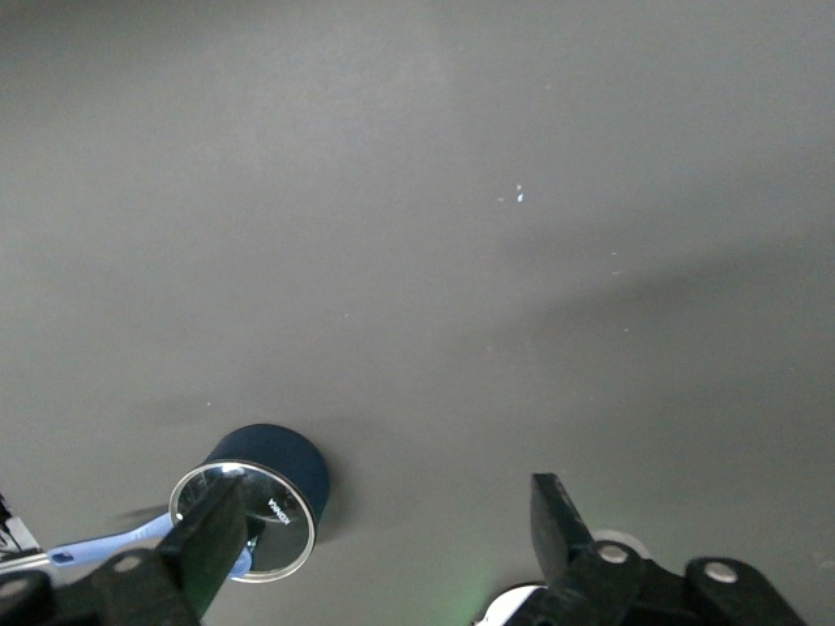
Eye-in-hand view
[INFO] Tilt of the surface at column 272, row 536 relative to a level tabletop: 2°
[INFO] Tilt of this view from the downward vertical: 20°
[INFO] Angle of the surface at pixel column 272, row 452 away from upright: 3°
